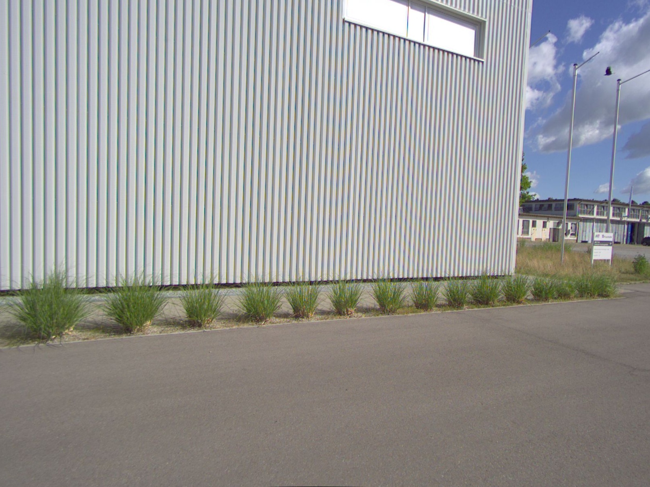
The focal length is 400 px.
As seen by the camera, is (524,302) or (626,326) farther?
(524,302)

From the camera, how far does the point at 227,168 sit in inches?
303

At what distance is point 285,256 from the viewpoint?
834 centimetres

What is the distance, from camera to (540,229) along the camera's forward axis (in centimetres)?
6597

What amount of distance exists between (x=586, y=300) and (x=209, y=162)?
26.5 ft

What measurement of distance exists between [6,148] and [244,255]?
4.12 metres

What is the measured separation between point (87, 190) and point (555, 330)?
304 inches

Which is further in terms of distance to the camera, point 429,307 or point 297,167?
point 297,167

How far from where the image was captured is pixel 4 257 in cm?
618

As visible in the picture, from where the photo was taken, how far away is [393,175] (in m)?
9.51

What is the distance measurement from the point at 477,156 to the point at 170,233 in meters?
8.04

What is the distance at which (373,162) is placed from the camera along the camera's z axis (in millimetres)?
9273

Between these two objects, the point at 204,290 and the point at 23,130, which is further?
the point at 23,130

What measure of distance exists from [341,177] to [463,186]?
3750 mm

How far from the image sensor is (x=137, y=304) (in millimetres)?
4885

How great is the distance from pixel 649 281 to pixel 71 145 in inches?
626

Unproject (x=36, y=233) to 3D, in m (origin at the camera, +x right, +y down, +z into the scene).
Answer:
(-4.61, -0.15, 6.33)

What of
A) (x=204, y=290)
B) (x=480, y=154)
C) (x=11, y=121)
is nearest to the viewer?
(x=204, y=290)

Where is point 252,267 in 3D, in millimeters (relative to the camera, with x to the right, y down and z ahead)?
(-1477, 465, 8064)

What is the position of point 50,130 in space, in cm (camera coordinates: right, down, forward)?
(-443, -175, 639)

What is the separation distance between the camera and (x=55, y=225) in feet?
21.3

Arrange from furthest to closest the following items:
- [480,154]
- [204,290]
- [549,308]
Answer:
[480,154] > [549,308] > [204,290]

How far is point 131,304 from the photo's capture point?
4.86 metres
